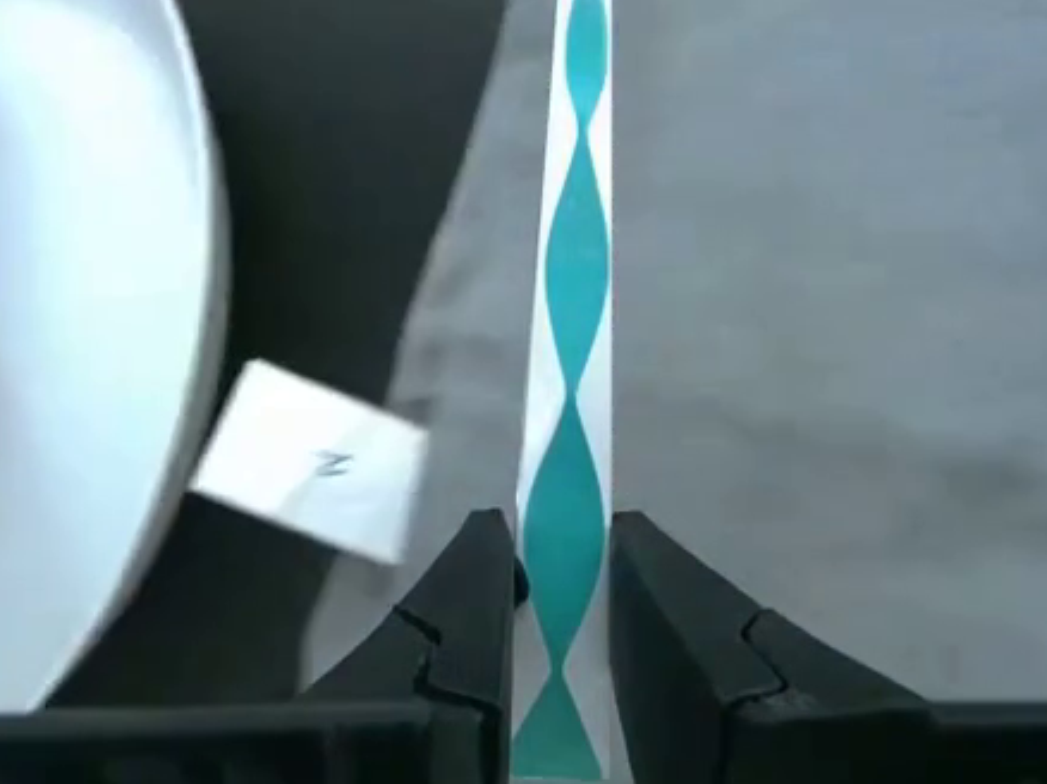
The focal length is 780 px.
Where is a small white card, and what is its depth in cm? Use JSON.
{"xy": [309, 464], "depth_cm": 14.2}
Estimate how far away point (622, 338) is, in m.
0.159
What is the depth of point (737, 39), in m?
0.161
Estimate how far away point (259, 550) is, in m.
0.174
